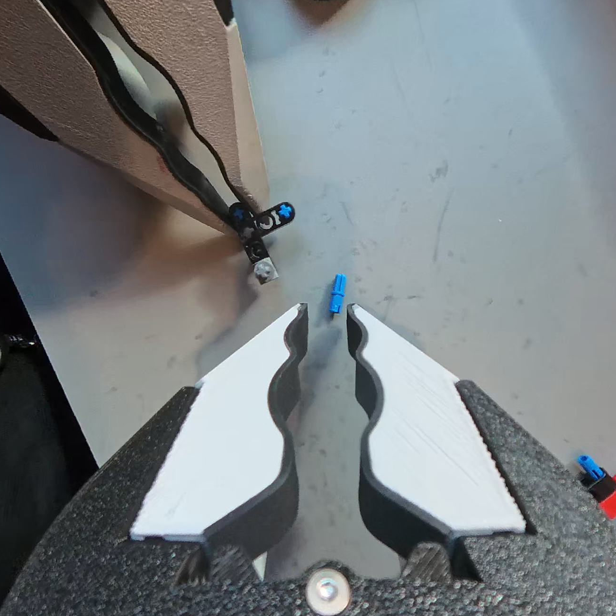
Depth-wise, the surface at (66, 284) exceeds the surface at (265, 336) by 6.0 cm.
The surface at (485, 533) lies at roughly 5.8 cm from the camera.
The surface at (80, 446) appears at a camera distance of 18.5 cm.
